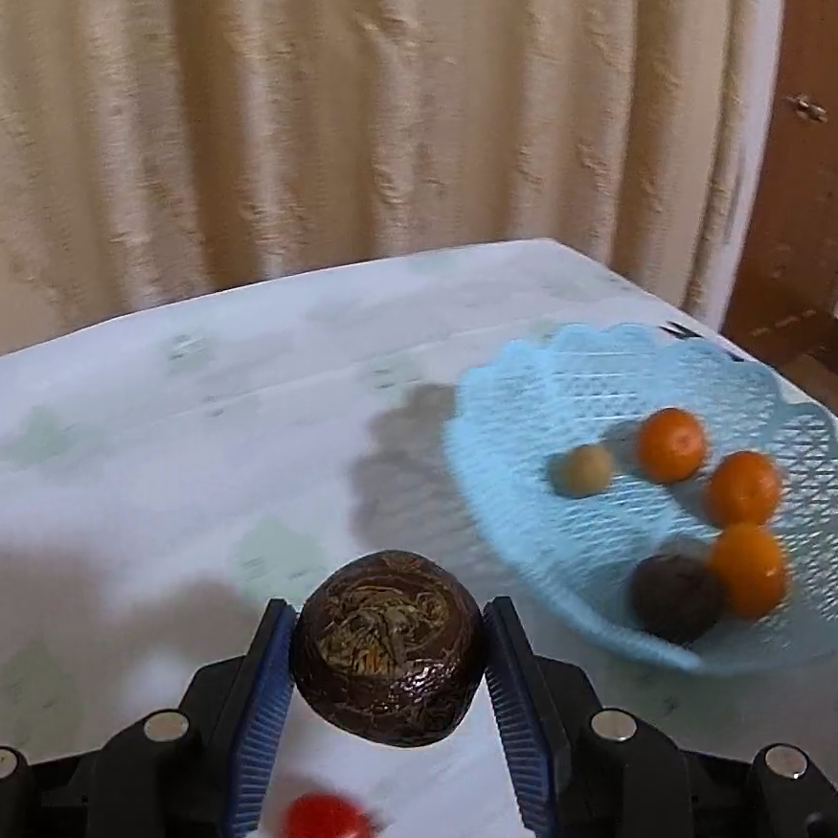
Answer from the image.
If you pan a magnifier downward starting at the photo's top edge, which of the oranges at column 746, row 488 or the dark wrinkled fruit at column 389, row 663 does it pass over first?
Answer:
the oranges
Mirror the photo across its vertical centre line. From the oranges at column 746, row 488, which way is the dark wrinkled fruit at column 389, row 663 now, right or left?
Answer:
right
Adding atmospheric haze in post, where far objects fade toward gray, which of the dark wrinkled fruit at column 389, row 663 or the oranges at column 746, row 488 would fade more toward gray?
Answer:
the oranges
Consider two claims. First: the dark wrinkled fruit at column 389, row 663 is farther from the lens than the oranges at column 746, row 488. Second: the oranges at column 746, row 488 is farther from the lens than the dark wrinkled fruit at column 389, row 663. Which one is correct, the second claim or the first claim?
Answer:
the second claim
If you pan a magnifier upward starting at the photo's bottom edge, which of the dark wrinkled fruit at column 389, row 663 or the oranges at column 746, row 488 does it pass over first?
Answer:
the dark wrinkled fruit
From the camera's view, does putting your hand on the left side of the oranges at column 746, row 488 and pushing move the oranges at column 746, row 488 toward the dark wrinkled fruit at column 389, row 663?
Answer:
no
